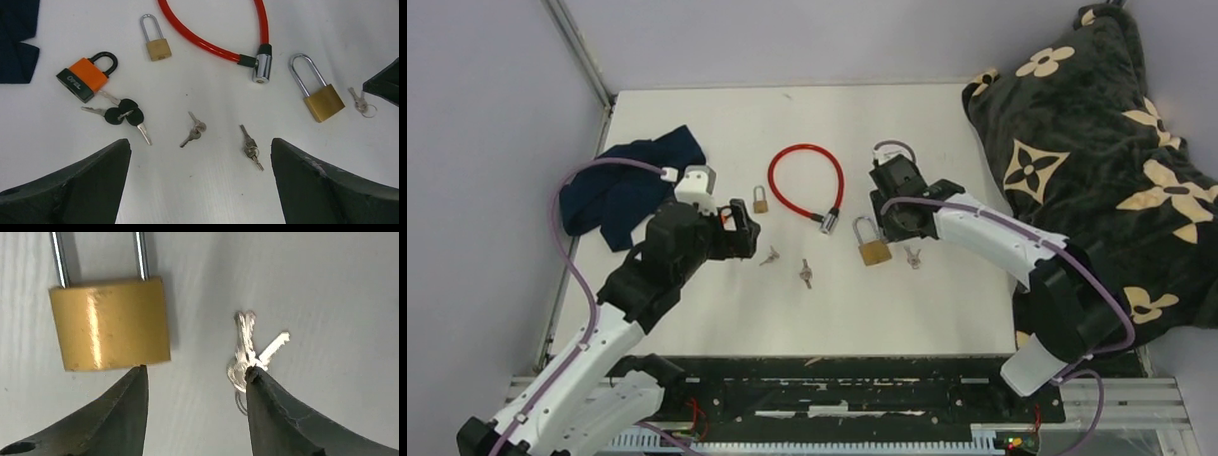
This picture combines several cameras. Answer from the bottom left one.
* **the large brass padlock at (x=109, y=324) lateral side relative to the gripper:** left
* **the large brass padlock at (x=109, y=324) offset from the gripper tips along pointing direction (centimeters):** 4
